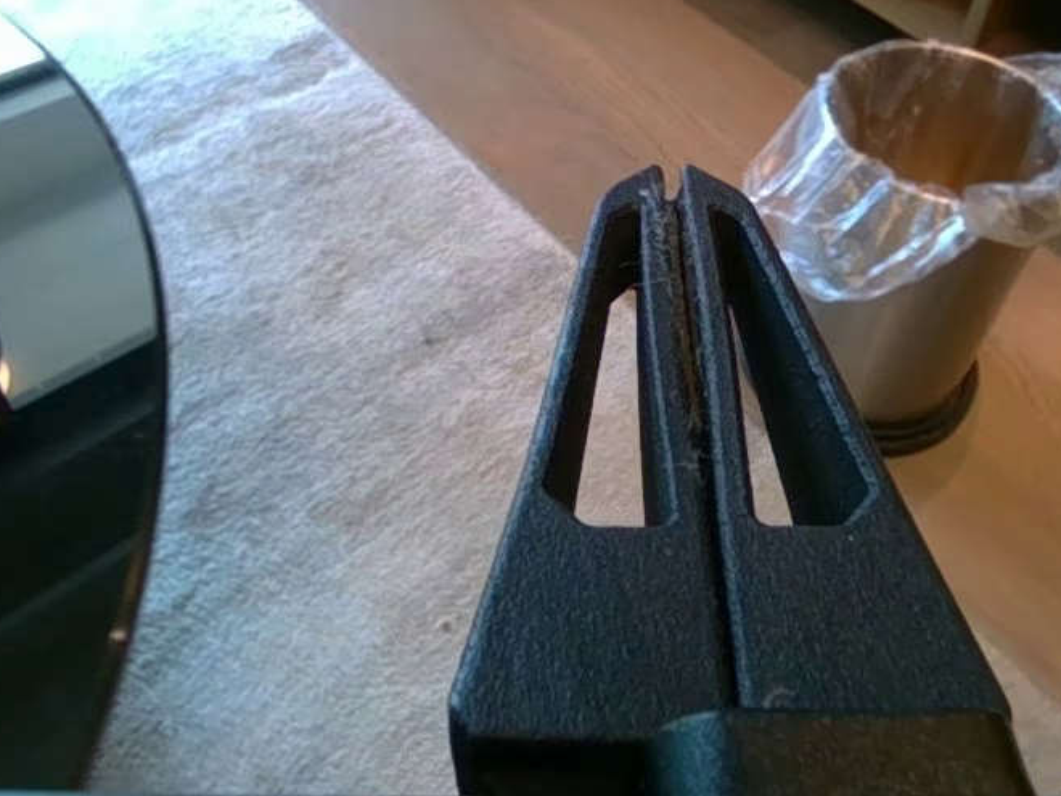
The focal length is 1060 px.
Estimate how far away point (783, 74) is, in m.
1.36
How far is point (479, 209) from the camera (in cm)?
114.5
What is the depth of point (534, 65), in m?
1.34
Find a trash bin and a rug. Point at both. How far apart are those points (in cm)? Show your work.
Trash bin: pixel (934, 161), depth ≈ 92.9 cm
Rug: pixel (368, 279), depth ≈ 106.9 cm
Difference across the image ≈ 53.5 cm
Depth difference = 106.9 − 92.9 = 14.0 cm
Total distance = √(difference across the image² + depth difference²) = √(53.5² + 14.0²) = 55.3 cm
